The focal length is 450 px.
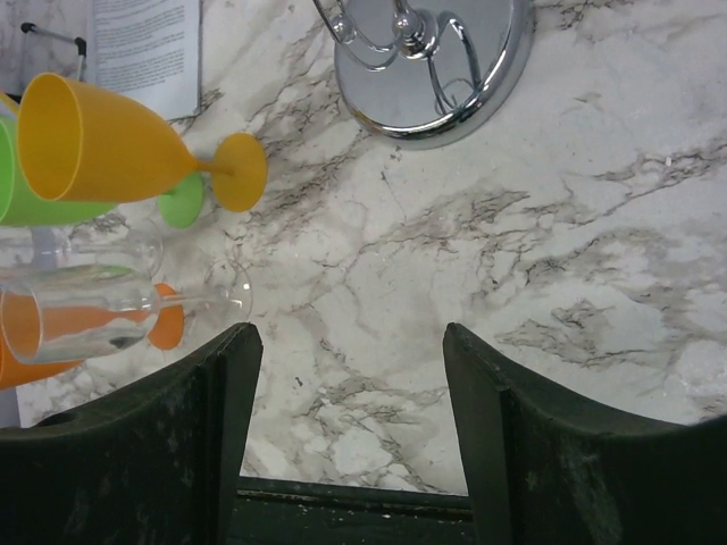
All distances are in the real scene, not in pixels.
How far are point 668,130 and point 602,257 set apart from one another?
81 mm

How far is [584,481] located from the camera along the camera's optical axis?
52mm

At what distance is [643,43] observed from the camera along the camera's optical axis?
0.845ft

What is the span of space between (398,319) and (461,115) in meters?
0.156

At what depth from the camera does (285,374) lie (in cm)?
41.2

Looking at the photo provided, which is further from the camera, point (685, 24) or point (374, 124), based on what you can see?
point (374, 124)

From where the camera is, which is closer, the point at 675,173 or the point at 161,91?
the point at 675,173

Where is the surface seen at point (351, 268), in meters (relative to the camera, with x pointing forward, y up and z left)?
(0.369, 0.006, 0.013)

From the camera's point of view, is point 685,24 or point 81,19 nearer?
point 685,24

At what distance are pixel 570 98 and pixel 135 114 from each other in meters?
0.287

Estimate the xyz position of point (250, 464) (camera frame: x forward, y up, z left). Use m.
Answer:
(0.442, -0.189, 0.116)

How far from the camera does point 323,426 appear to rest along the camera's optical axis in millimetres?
393

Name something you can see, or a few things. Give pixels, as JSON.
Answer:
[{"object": "clear glass", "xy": [90, 315]}]

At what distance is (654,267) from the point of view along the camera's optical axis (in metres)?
0.261

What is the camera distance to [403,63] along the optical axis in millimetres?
314

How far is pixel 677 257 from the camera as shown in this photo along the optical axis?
10.05 inches

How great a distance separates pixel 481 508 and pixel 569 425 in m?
0.049

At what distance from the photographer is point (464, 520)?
0.331 m
